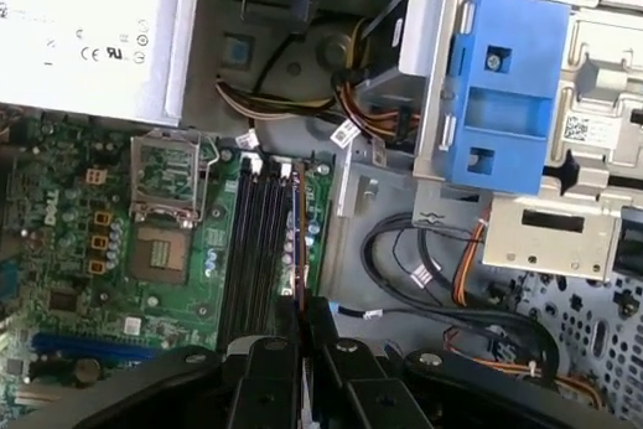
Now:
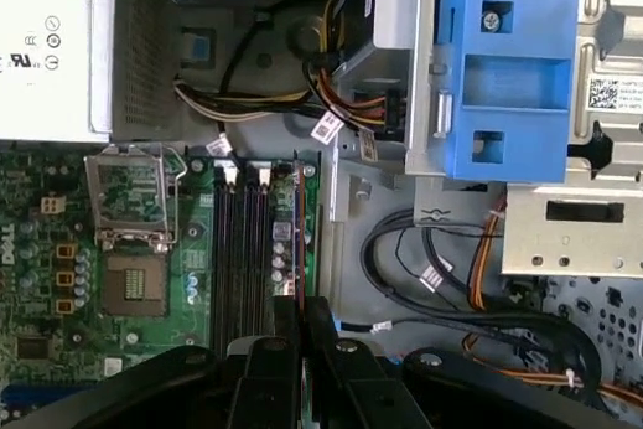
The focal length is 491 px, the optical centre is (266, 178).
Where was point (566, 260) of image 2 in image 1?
[534, 259]
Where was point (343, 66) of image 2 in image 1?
[367, 82]
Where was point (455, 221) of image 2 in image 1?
[447, 225]
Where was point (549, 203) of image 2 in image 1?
[525, 212]
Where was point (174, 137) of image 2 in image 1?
[209, 127]
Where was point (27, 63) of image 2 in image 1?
[119, 56]
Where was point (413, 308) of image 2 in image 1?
[403, 300]
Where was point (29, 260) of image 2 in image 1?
[68, 223]
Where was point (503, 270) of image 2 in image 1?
[483, 264]
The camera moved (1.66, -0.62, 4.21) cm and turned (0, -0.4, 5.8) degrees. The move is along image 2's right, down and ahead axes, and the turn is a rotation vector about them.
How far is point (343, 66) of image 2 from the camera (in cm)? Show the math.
Same point in image 1: (367, 82)
Lens distortion: small
Corrected for the turn = (367, 82) rotated by (0, 0.4, -5.8) degrees = (360, 72)
Disparity in x = 360 - 343 = 17 px
Pixels from centre = 360 - 266 = 94 px
Depth = (focal length * move right - pixels from centre * move ahead) / disparity = (491 * 1.66 - 94 * 4.21) / 17 = (815.06 - 395.74) / 17 = 419.32 / 17 = 24.7 cm
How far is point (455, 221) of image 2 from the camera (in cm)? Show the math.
Same point in image 1: (447, 225)
Lens distortion: small
Corrected for the turn = (447, 225) rotated by (0, 0.4, -5.8) degrees = (455, 206)
Disparity in y = 206 - 221 = -15 px
Pixels from centre = 206 - 178 = 28 px
Depth = (focal length * move down - pixels from centre * move ahead) / disparity = (491 * (-0.62) - 28 * 4.21) / (-15) = (-304.42 - 117.88) / (-15) = -422.3 / (-15) = 28.2 cm
